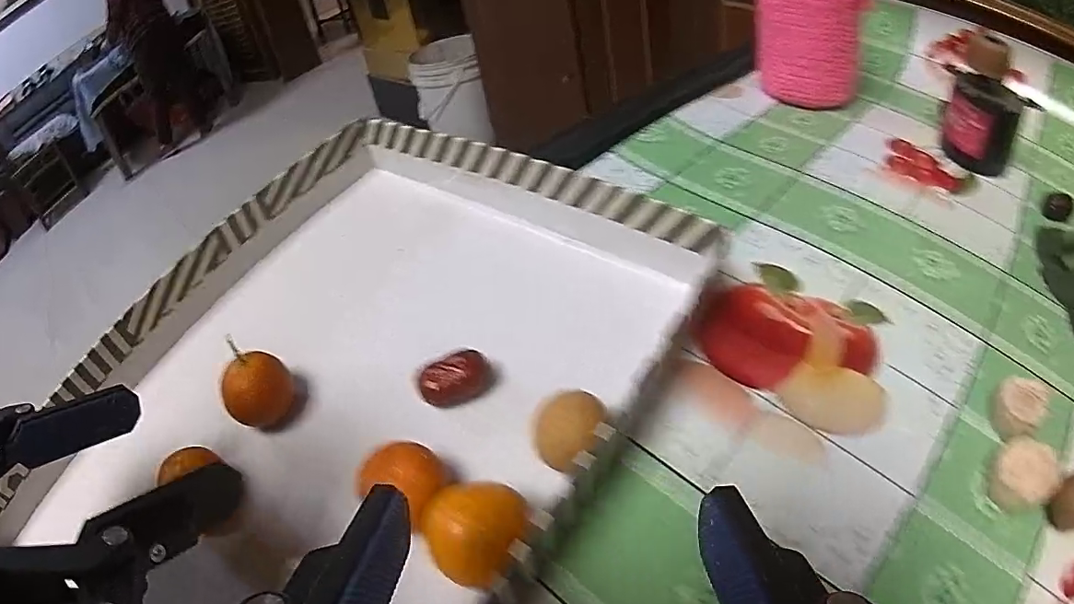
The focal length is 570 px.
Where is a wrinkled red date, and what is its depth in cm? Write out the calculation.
Location: (456, 377)
Endpoints: (420, 395), (489, 364)
Size in the image = sqrt((489 - 420)**2 + (395 - 364)**2) = 76 px
Physical size ~ 2.9 cm
Distance from the camera = focal length * physical size / size in the image = 570 * 2.9 / 76 = 21.8 cm
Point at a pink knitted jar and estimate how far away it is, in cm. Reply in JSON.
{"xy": [804, 19], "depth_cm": 30.3}
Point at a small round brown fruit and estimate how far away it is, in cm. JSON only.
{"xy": [262, 394], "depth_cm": 20.2}
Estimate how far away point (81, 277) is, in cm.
193.5
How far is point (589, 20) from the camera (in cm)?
122.6
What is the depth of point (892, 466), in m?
0.179
